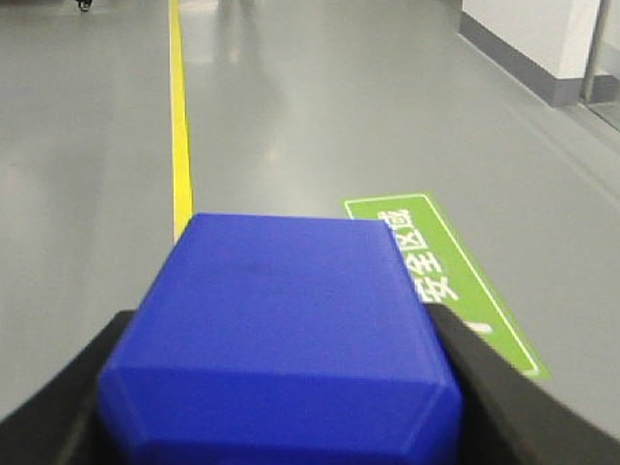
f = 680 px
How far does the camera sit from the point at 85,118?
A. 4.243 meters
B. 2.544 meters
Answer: B. 2.544 meters
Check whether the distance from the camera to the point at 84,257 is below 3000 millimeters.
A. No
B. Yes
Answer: B. Yes
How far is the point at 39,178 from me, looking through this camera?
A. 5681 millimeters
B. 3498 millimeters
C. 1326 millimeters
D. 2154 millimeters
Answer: D. 2154 millimeters
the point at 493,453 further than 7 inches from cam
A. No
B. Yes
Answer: A. No
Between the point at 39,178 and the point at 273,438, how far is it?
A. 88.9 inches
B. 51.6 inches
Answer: A. 88.9 inches
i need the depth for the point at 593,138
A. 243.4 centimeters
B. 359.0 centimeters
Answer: A. 243.4 centimeters
